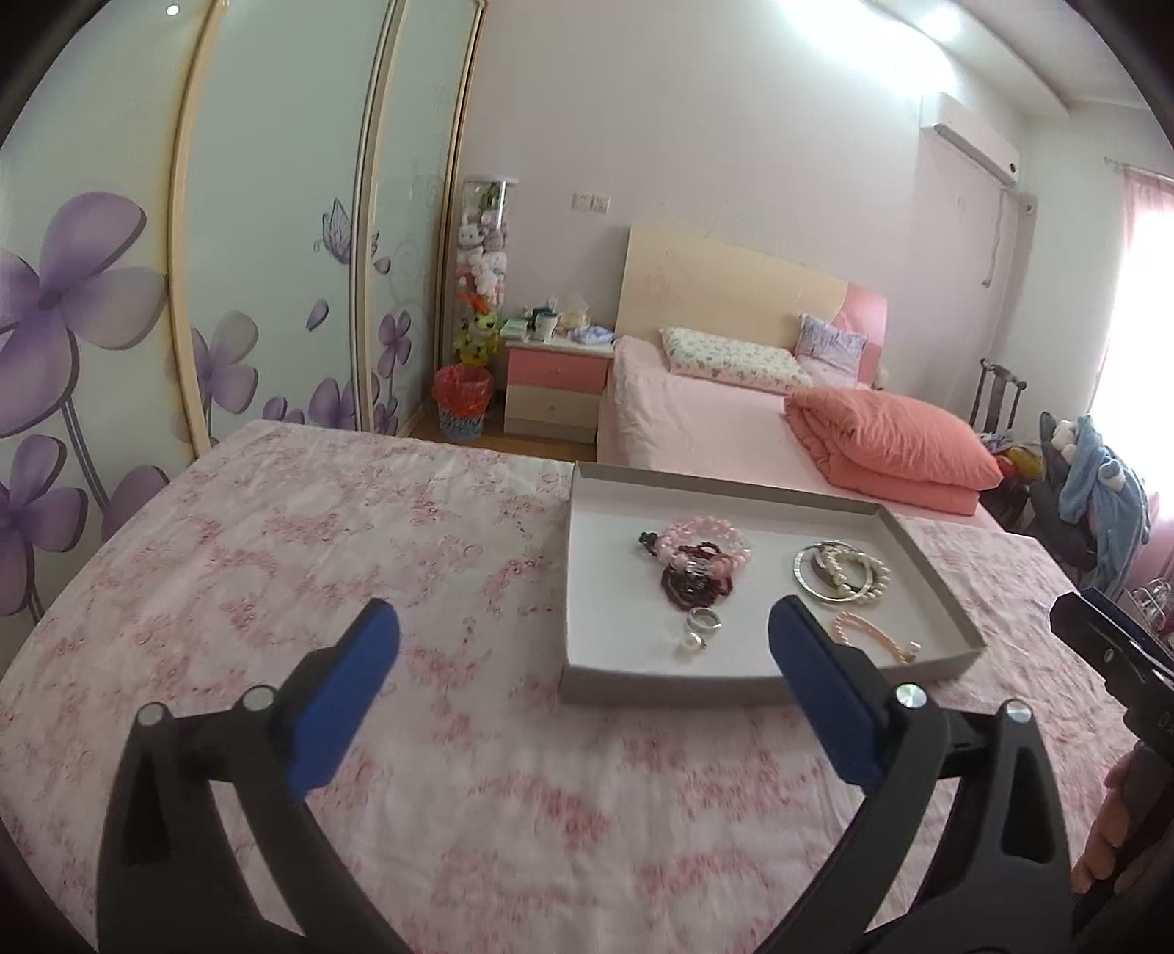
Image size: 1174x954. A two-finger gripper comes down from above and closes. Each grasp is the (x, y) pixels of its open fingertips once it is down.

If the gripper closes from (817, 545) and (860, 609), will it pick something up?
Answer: Yes

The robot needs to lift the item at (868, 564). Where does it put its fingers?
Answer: [[811, 544], [856, 612]]

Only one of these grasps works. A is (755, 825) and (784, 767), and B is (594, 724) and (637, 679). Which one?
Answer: B

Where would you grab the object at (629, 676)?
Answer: [[540, 607], [587, 627]]

